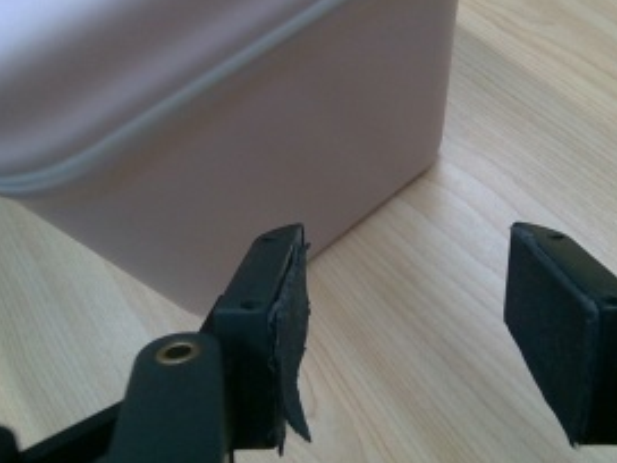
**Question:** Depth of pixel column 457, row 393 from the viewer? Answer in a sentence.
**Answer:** In this image, the depth of pixel column 457, row 393 is roughly 195 mm.

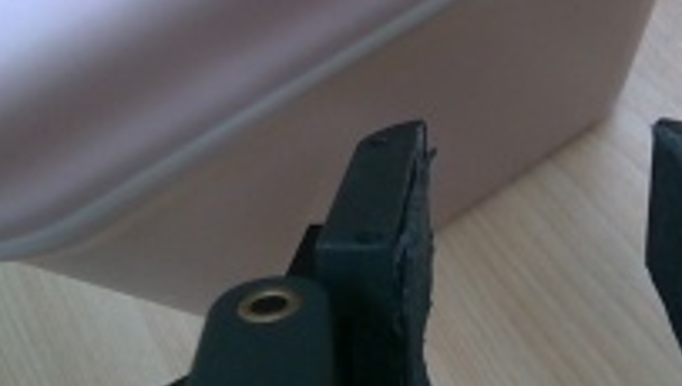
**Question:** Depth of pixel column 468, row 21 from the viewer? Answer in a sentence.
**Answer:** In this image, the depth of pixel column 468, row 21 is roughly 121 mm.

